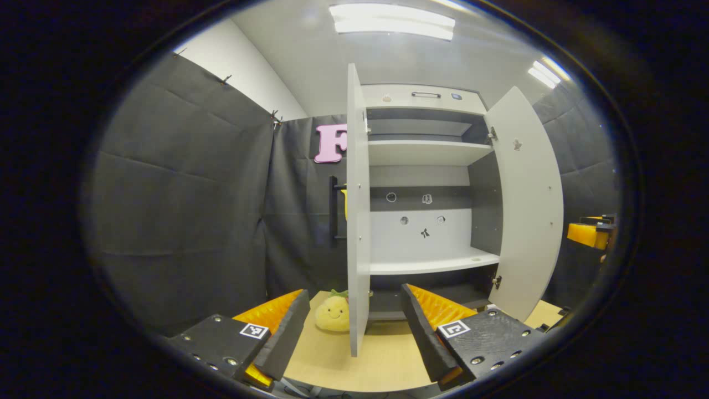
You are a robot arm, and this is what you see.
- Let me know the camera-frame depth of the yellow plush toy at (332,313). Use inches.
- 23.4 in
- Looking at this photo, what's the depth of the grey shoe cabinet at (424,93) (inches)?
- 20.5 in
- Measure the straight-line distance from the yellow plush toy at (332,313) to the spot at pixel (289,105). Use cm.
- 253.7 cm
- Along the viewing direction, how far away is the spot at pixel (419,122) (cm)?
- 65.8 cm
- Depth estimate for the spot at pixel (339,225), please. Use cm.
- 105.4 cm
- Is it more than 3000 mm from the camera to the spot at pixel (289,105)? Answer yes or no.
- no
